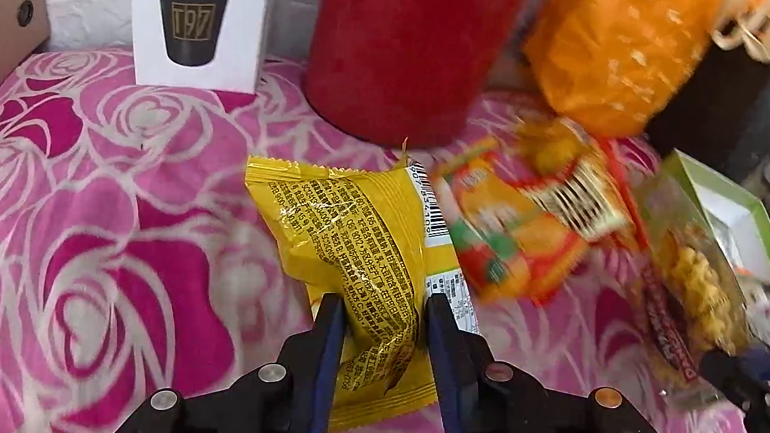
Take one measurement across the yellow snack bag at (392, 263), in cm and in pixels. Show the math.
Actual size ~ 5.4 cm
Edges: (307, 292), (452, 243)
Apparent size = sqrt((452 - 307)**2 + (292 - 243)**2) = 153 px
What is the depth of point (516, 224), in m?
0.188
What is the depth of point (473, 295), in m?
0.183
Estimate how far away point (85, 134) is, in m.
0.166
